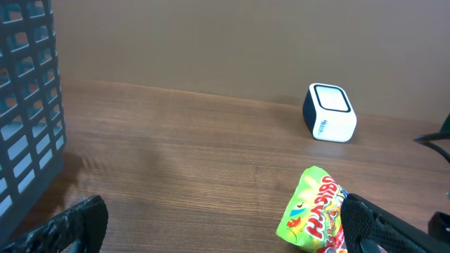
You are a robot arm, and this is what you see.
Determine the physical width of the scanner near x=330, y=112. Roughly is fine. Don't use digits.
eleven centimetres
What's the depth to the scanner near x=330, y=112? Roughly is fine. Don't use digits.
forty-seven centimetres
